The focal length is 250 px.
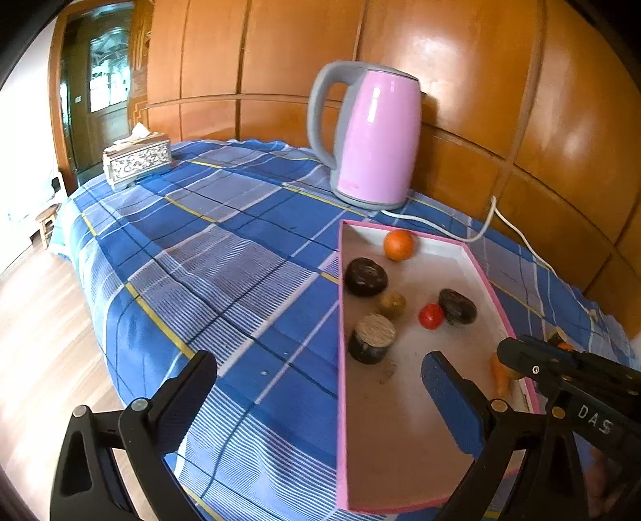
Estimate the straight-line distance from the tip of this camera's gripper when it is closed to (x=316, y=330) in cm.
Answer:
8.6

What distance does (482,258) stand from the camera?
34.9cm

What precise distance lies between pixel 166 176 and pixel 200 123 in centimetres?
45.3

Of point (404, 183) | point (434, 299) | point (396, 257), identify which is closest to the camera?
point (434, 299)

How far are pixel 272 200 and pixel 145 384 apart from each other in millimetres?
326

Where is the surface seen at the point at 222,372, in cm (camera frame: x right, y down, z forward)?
(-7.6, 7.4, 17.4)

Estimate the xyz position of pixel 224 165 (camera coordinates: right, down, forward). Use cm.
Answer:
(-21.8, -26.5, 50.2)

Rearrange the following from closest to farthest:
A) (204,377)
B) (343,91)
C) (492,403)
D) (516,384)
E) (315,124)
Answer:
1. (492,403)
2. (204,377)
3. (516,384)
4. (315,124)
5. (343,91)

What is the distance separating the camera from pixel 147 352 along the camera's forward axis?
17.9 centimetres

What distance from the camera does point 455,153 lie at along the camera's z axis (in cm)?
42.1

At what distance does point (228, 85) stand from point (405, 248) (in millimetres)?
766

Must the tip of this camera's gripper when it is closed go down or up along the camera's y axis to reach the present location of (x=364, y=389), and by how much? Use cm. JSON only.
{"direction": "down", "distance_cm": 5.2}

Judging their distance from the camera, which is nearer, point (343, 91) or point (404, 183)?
point (404, 183)

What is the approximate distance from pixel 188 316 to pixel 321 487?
0.183 meters

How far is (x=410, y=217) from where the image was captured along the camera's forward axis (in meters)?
0.379

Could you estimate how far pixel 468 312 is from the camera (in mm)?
214

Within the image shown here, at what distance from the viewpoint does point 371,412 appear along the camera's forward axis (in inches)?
6.44

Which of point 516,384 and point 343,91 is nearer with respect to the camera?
point 516,384

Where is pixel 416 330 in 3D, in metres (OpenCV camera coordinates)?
(0.096, 0.050, 0.225)

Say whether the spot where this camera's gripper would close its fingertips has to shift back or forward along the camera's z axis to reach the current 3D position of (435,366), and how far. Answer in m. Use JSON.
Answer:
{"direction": "back", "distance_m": 0.035}

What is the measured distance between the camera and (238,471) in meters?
0.130

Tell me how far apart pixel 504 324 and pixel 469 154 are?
0.388 m

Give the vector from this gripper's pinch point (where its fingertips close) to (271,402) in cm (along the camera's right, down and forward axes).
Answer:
(-3.4, 5.5, 3.2)

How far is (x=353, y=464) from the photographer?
0.437 ft

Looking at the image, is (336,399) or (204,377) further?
(336,399)

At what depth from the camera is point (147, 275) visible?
0.235 m

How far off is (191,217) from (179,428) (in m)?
0.340
